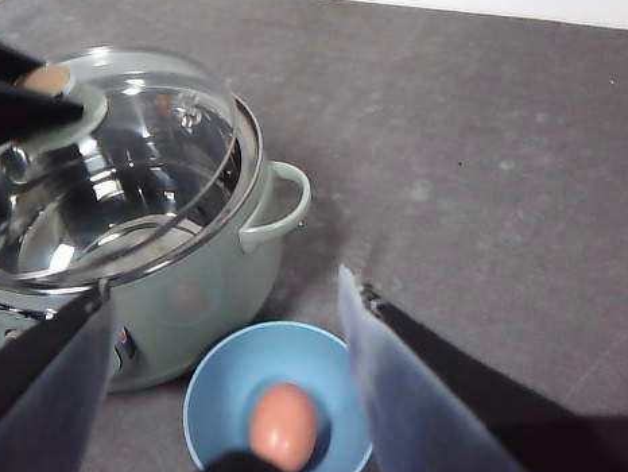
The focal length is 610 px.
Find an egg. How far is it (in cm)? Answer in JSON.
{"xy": [282, 425], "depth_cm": 38.3}
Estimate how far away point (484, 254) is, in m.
0.506
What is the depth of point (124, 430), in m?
0.436
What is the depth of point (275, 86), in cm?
71.8
